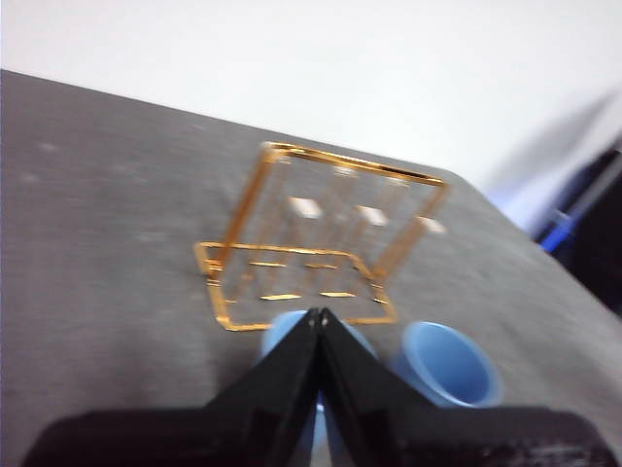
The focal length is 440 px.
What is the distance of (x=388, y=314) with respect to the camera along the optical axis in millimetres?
541

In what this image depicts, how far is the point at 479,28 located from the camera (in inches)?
34.56

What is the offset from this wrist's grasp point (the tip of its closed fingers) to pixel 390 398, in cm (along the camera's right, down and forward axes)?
(1.3, 0.3, -5.2)

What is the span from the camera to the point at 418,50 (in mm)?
862

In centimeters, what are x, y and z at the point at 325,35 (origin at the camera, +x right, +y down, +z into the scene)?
(1.2, -34.5, 77.0)

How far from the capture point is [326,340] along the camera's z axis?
0.107m

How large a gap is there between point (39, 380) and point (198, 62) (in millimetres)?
558

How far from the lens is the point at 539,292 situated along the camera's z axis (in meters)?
0.781

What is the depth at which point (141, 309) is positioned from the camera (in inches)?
15.30

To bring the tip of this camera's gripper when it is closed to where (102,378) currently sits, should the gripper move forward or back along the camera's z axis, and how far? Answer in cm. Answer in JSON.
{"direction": "forward", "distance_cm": 19.3}

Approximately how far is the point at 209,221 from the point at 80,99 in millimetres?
285

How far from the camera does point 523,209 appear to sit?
4.343ft

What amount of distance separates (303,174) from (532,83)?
0.634m

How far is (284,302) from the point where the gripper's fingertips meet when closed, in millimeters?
350

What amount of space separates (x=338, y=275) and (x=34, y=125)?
0.411m

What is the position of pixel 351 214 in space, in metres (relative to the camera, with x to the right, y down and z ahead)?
(0.054, -0.032, 0.711)

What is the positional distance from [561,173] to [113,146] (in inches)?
47.37

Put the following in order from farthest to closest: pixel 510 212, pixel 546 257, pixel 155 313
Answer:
pixel 510 212
pixel 546 257
pixel 155 313

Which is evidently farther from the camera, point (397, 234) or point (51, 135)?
point (397, 234)

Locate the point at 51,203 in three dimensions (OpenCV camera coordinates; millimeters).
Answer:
(-266, -30, 442)

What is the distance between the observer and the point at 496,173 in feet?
3.874

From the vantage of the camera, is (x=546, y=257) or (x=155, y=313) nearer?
(x=155, y=313)

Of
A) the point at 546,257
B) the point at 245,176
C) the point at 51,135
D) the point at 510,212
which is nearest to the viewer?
the point at 51,135

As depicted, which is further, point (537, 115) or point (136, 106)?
point (537, 115)

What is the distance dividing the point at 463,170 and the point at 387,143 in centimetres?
26.1

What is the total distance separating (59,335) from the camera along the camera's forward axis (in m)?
0.338

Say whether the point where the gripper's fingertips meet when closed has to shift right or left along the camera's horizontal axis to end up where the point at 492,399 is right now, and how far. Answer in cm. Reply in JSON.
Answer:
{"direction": "right", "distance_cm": 14.2}
